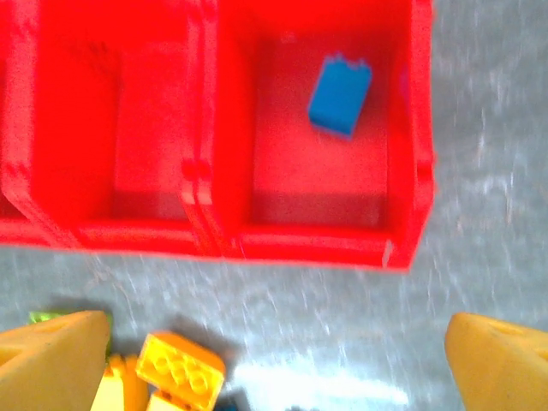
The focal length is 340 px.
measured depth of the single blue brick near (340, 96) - 21.3 cm.
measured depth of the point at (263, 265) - 25.6 cm.
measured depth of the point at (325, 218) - 24.5 cm.
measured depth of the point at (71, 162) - 23.6 cm.
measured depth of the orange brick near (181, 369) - 24.7 cm.
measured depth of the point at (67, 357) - 7.6 cm.
